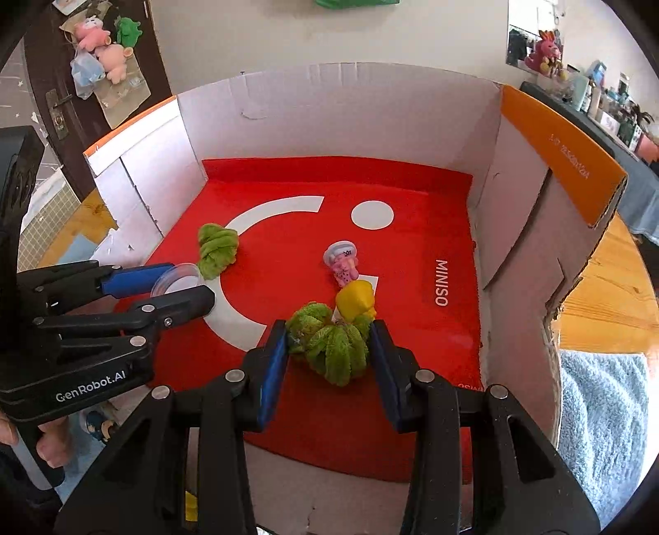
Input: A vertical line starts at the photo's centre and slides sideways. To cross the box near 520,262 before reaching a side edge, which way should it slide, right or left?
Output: right
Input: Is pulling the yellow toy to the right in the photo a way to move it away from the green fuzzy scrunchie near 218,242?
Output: yes
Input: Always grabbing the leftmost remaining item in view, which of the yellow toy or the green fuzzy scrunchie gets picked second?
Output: the yellow toy
